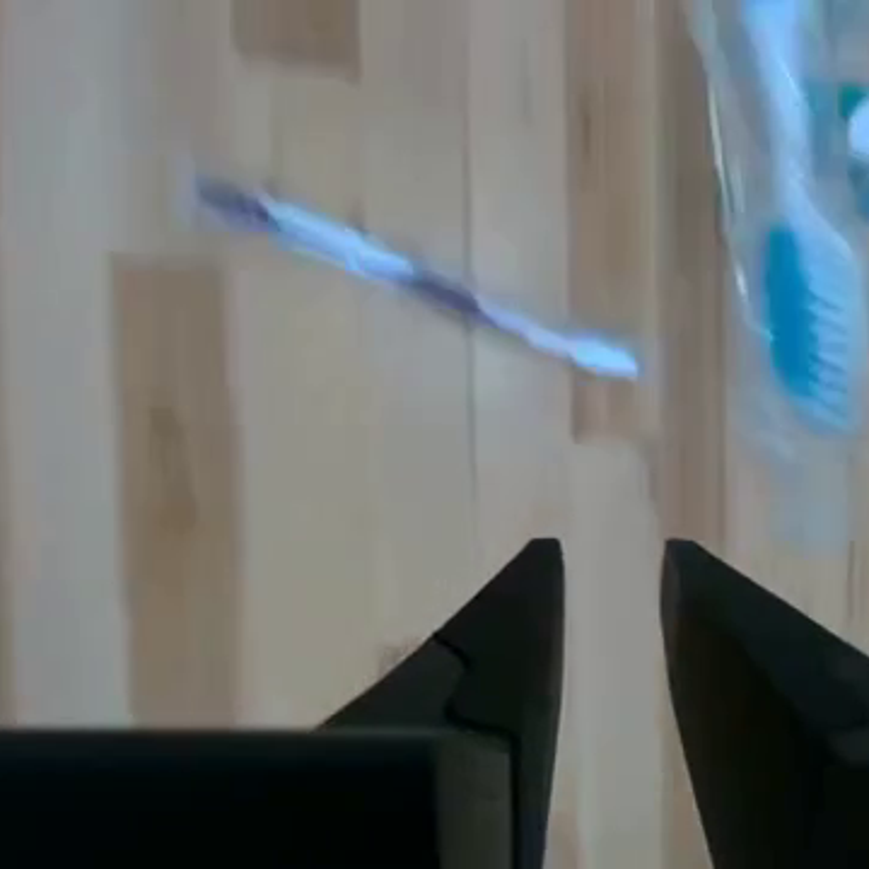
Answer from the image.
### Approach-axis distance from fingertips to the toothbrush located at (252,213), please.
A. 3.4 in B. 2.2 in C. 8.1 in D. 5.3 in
C

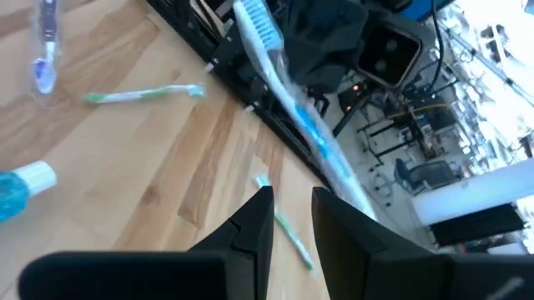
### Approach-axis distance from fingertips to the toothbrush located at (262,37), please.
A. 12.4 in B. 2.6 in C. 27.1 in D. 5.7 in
B

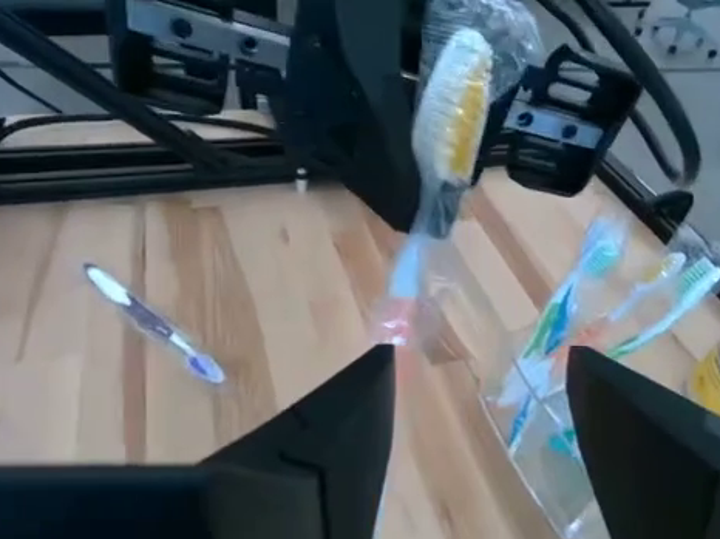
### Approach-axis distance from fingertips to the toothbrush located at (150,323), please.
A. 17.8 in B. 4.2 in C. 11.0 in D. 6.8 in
C

